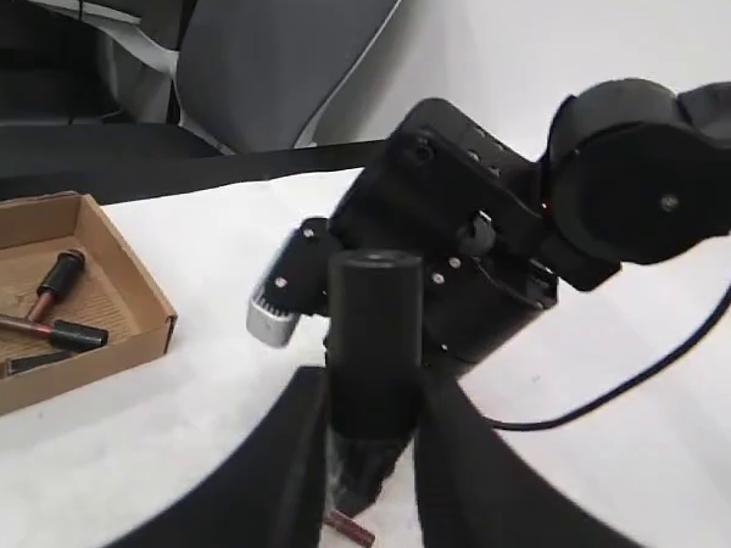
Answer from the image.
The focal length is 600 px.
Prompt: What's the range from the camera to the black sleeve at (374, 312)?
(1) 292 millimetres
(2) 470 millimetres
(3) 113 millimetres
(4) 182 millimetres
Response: 3

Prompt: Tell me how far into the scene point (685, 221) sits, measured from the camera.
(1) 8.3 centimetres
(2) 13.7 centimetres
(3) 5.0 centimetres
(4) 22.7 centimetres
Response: 4

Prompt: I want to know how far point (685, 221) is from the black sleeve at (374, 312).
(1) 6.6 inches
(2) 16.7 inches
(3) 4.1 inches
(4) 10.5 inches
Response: 1

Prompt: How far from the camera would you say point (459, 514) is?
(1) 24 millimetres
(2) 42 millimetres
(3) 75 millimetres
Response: 3

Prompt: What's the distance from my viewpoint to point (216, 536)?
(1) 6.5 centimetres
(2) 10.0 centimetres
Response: 1

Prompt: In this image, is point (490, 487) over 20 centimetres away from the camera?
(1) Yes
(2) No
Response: 2

